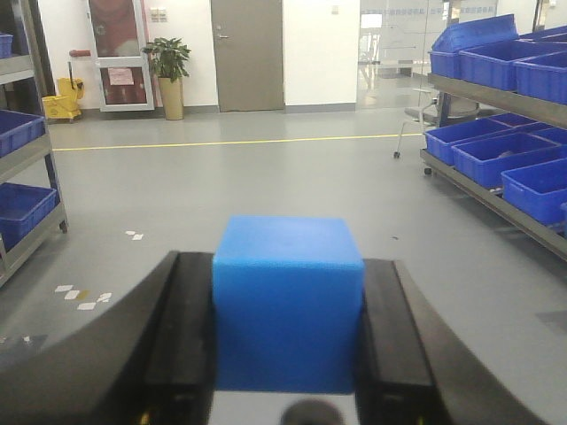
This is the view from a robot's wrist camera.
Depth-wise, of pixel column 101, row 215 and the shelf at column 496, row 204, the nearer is the shelf at column 496, row 204.
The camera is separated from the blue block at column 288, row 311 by 0.09 m.
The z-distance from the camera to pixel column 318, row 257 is 0.09 m.
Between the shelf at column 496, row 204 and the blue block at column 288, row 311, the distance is 2.41 m.
